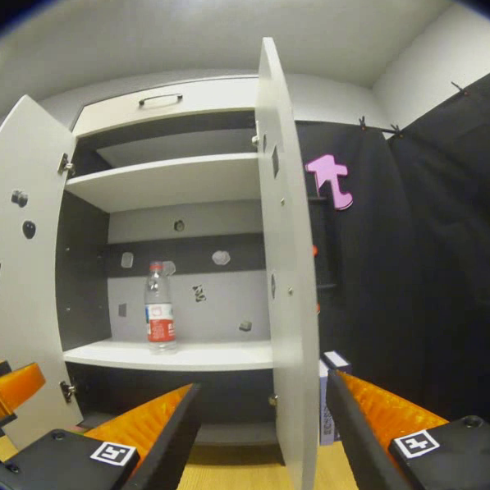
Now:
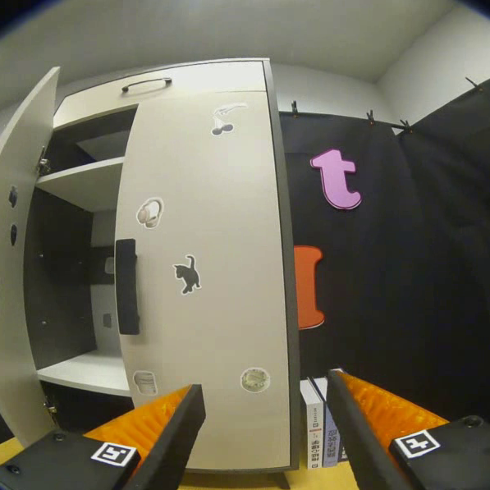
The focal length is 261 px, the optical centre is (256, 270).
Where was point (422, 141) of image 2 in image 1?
[411, 144]
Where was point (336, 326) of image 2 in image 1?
[334, 315]
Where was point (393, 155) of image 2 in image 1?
[383, 158]
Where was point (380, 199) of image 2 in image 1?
[371, 200]
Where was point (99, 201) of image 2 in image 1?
[116, 203]
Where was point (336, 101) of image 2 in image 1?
[329, 109]
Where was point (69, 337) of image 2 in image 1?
[88, 324]
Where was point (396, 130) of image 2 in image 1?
[386, 134]
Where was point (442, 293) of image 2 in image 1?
[435, 285]
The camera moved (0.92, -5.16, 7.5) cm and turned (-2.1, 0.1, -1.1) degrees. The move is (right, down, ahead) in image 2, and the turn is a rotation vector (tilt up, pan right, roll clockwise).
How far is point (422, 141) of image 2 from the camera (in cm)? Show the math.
Match in image 1: (411, 144)
Lens distortion: too large to triangulate
Estimated depth ≈ 85.8 cm
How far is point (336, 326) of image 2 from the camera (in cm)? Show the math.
Match in image 1: (334, 315)
Lens distortion: too large to triangulate
Estimated depth ≈ 90.6 cm
